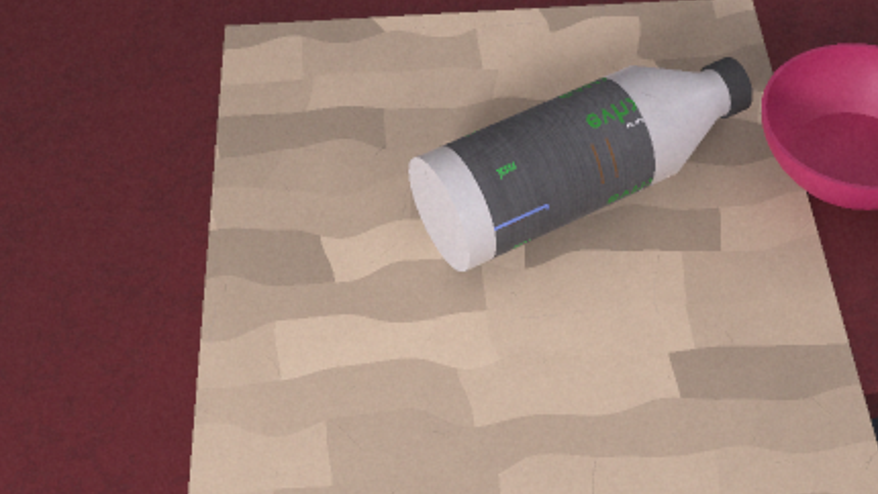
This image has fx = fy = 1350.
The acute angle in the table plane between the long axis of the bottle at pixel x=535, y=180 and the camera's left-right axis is 29 degrees.
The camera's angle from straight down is 41 degrees.
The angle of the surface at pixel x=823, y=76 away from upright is 27 degrees.
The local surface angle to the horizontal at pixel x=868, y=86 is 57 degrees.
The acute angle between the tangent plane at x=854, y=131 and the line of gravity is 90 degrees.
